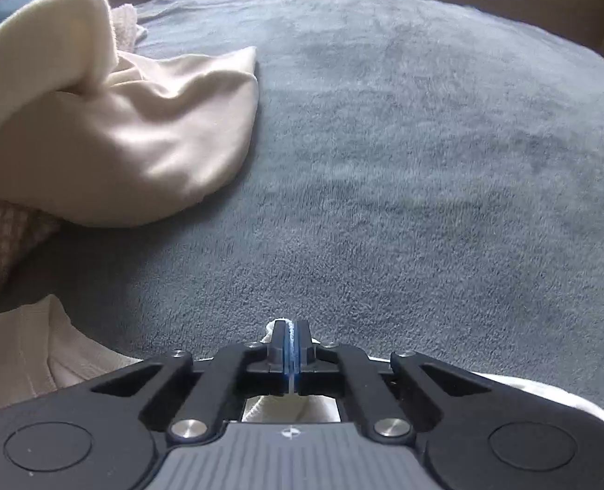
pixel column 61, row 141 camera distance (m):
0.18
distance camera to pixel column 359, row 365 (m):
0.09
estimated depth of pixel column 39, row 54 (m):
0.15
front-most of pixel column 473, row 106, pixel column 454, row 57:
pixel column 473, row 106
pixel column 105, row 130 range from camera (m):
0.19
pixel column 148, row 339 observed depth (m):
0.17
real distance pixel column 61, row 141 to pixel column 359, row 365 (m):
0.22
